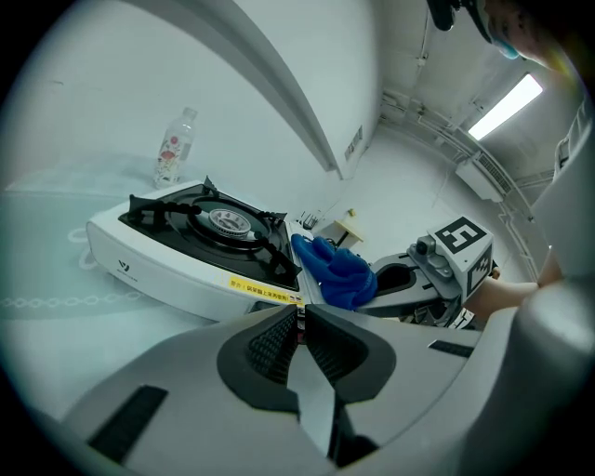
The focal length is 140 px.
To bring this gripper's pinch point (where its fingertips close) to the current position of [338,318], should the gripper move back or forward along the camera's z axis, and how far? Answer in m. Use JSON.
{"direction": "back", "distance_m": 0.035}

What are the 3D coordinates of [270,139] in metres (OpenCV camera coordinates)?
(-0.217, -0.725, 0.930)

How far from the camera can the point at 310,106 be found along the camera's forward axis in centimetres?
79.8

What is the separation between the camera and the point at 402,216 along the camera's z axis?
233.5 cm

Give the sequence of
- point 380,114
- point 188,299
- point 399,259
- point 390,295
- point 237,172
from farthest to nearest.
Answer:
point 380,114 → point 237,172 → point 399,259 → point 390,295 → point 188,299

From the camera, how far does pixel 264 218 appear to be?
0.874 feet

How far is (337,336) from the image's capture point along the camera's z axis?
66 millimetres

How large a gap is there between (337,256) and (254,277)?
0.312ft

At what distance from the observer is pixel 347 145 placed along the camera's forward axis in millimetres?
1742

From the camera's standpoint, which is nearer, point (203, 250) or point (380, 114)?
point (203, 250)

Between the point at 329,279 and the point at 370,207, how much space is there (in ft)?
9.260

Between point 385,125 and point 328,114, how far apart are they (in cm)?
233.2

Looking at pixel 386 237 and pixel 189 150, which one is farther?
pixel 386 237

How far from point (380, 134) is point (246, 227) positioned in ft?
11.259

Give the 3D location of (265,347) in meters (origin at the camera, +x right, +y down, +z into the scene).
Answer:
(-0.017, 0.058, 0.061)

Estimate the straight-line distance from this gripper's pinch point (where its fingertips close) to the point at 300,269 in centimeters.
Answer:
4.8

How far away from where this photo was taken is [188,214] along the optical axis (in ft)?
0.492

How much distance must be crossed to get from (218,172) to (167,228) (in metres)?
0.852

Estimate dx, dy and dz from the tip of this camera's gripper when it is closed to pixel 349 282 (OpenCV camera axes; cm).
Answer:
(4.7, -0.3, 3.5)

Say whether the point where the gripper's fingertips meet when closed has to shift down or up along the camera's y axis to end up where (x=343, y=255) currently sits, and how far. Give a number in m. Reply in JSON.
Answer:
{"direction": "up", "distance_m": 0.031}

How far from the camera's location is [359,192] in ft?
8.576

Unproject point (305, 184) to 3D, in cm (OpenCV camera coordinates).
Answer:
(8.7, -69.4, 183.0)

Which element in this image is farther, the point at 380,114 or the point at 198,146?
the point at 380,114

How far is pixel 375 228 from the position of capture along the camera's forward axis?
2545 millimetres

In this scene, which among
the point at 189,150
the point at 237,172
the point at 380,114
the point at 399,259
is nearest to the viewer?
the point at 399,259

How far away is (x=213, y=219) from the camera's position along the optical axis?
17.9 cm

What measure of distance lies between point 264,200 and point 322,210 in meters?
1.739
